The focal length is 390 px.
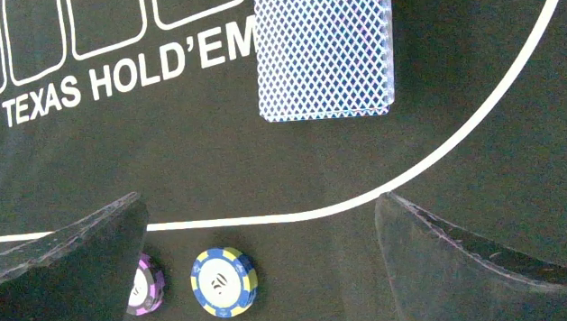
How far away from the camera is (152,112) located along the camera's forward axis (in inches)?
9.77

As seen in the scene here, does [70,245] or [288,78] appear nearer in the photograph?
[70,245]

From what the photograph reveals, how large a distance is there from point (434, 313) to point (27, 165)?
1.048 ft

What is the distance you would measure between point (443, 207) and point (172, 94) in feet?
0.55

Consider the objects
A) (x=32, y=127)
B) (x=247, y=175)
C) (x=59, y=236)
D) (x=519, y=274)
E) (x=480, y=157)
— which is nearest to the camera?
(x=519, y=274)

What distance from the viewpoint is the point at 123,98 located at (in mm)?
258

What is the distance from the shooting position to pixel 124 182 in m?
0.26

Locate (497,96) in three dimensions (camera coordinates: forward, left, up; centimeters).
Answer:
(17.3, -9.3, 2.8)

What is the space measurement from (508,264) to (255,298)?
16.5cm

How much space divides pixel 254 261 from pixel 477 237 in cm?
14.6

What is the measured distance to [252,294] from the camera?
0.718 ft

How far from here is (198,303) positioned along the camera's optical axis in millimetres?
239

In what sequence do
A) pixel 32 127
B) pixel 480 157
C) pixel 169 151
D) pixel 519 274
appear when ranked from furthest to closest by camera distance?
pixel 32 127 > pixel 169 151 > pixel 480 157 > pixel 519 274

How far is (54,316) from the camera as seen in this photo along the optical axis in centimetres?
8.3

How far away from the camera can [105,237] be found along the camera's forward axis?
0.11 metres

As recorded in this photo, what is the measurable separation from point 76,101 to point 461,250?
27.5 centimetres

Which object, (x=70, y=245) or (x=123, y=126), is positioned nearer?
(x=70, y=245)

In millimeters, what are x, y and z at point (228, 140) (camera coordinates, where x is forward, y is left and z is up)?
(227, 33, 12)

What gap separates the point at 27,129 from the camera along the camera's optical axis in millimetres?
300

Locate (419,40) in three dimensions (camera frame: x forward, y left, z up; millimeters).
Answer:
(184, -63, 56)

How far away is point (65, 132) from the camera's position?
28.2 cm

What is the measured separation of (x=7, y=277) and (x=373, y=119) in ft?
0.53

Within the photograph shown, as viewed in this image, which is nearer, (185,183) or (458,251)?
(458,251)
